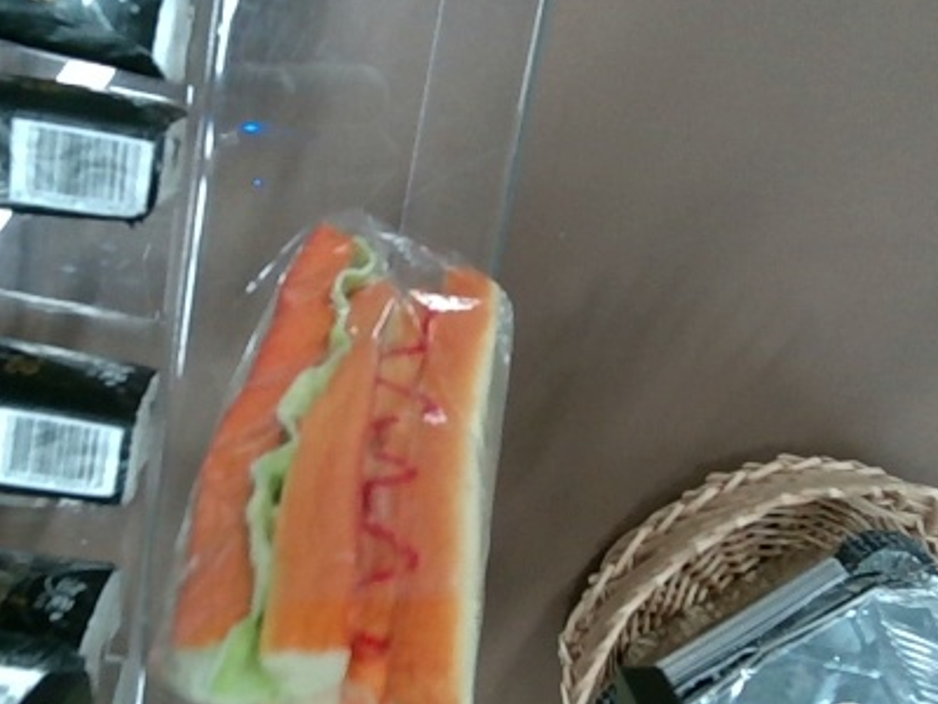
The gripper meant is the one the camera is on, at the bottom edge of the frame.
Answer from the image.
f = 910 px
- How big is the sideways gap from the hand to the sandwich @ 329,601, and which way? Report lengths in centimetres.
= 0.3 left
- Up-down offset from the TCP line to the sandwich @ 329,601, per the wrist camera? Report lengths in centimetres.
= 2.3 up
